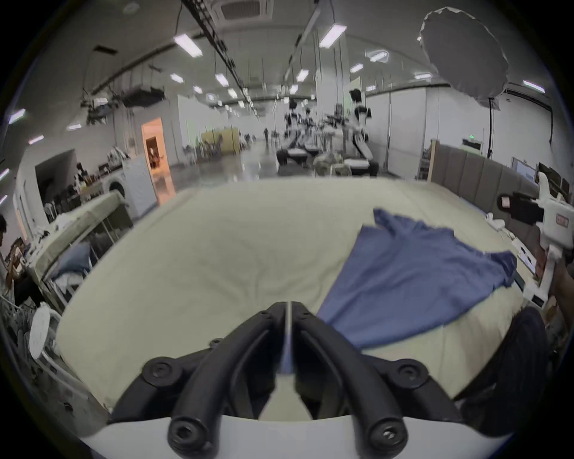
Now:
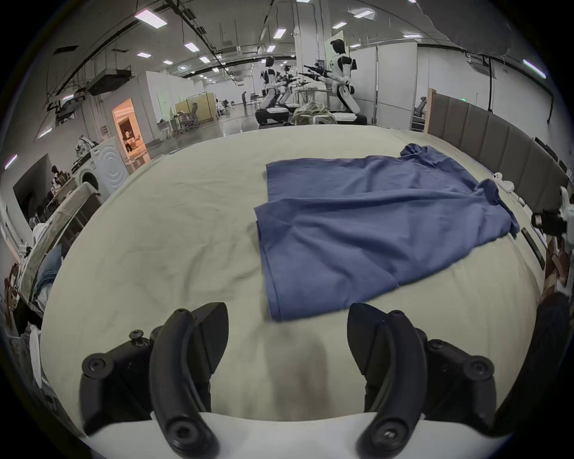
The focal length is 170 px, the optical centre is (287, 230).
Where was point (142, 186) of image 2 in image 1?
[189, 214]
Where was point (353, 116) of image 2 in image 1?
[367, 163]
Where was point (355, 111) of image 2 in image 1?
[368, 158]
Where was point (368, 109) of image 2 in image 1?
[381, 153]
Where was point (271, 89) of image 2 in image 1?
[292, 131]
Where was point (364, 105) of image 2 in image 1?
[377, 150]
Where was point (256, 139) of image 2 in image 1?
[286, 189]
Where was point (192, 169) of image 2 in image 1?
[238, 210]
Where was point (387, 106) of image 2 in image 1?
[397, 152]
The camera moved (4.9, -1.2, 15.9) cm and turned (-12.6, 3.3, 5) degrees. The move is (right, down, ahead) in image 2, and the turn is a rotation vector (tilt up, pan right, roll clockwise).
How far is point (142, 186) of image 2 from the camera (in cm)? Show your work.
Same point in image 1: (189, 214)
Lens distortion: too large to triangulate
Estimated depth ≈ 45.0 cm
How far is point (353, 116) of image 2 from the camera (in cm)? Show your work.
Same point in image 1: (367, 163)
Lens distortion: too large to triangulate
Estimated depth ≈ 198.1 cm
